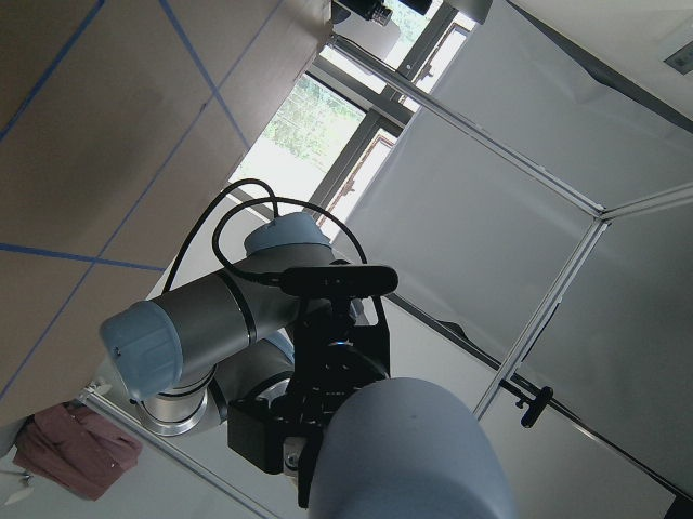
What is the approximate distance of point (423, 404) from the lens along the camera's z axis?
0.282 m

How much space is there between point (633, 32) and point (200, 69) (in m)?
2.192

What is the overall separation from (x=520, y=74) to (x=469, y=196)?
689mm

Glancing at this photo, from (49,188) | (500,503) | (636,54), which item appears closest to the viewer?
(500,503)

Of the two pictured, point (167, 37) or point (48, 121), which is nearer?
point (48, 121)

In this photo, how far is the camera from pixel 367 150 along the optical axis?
2.690m

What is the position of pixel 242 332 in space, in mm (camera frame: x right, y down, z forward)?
(-98, 66, 470)

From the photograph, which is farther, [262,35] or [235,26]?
[262,35]

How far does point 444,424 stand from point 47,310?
0.870 m

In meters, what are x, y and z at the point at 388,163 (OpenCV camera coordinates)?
(0.207, -0.487, 2.495)

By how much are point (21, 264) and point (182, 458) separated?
89.5 cm

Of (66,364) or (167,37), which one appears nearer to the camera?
(167,37)

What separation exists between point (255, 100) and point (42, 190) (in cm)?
60.9

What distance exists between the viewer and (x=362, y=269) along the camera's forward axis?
41.1 centimetres

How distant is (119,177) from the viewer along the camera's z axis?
856 mm

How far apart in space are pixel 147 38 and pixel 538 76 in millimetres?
2338

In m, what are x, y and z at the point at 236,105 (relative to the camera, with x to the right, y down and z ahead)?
(-0.242, -0.345, 1.107)

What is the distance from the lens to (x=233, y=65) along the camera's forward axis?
3.200 ft

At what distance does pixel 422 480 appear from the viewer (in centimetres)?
23.3

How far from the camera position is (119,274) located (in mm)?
1099

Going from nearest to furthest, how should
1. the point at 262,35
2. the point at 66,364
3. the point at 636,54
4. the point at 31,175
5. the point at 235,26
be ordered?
the point at 31,175 → the point at 235,26 → the point at 262,35 → the point at 66,364 → the point at 636,54

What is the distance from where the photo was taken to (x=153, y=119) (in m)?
0.839

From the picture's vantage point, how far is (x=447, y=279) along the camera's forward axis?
99.62 inches
